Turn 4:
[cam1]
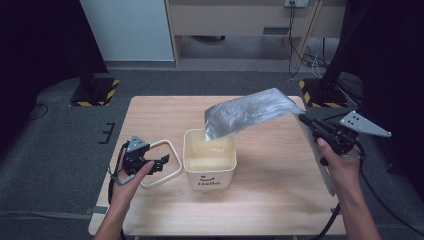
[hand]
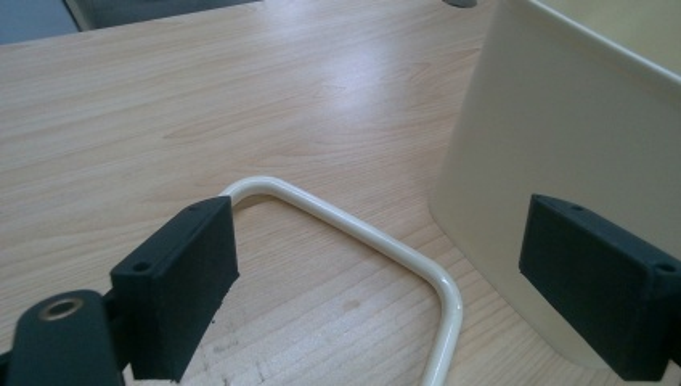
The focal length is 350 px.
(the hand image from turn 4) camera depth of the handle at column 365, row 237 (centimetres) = 21.2
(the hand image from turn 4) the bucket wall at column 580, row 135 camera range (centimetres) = 12.7
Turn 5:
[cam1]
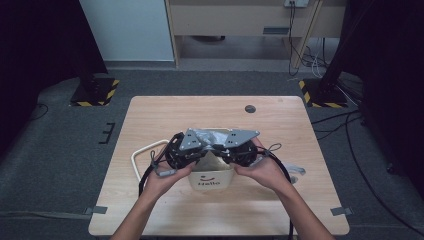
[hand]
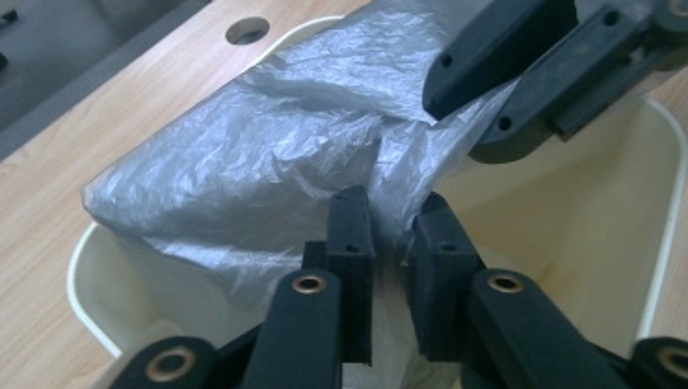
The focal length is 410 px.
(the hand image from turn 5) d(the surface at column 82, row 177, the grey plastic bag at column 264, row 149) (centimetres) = 32.1
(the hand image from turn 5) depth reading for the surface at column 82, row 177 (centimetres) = 35.0
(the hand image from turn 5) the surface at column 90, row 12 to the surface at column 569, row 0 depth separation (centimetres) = 156.3
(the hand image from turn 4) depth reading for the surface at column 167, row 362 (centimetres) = 6.5
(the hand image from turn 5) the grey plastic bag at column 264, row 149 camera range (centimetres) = 10.4
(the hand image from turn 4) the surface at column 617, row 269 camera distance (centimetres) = 6.6
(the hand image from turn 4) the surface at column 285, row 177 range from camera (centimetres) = 24.8
